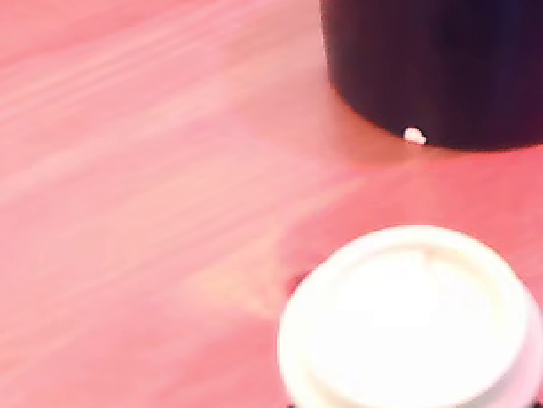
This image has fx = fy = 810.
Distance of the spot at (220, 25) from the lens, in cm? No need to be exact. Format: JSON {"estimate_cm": 24}
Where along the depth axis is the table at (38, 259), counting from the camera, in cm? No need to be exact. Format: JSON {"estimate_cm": 18}
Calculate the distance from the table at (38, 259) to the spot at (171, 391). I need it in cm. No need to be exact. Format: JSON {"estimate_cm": 5}
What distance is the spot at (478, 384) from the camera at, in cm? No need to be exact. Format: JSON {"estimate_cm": 9}
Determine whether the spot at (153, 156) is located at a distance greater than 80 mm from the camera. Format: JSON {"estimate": true}
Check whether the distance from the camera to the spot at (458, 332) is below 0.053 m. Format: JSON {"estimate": false}
